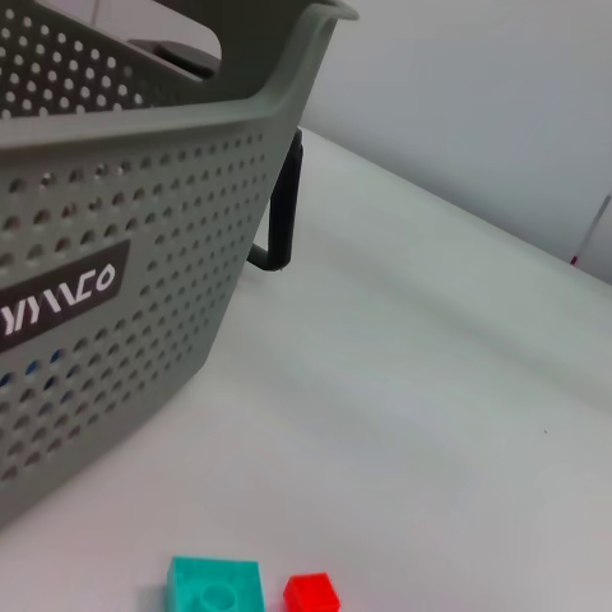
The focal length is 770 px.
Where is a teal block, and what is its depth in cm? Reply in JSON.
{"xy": [202, 585], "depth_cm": 26.5}
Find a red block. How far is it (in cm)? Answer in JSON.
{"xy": [307, 593], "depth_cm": 27.9}
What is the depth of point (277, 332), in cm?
46.6
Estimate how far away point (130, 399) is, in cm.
30.3
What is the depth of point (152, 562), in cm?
28.1
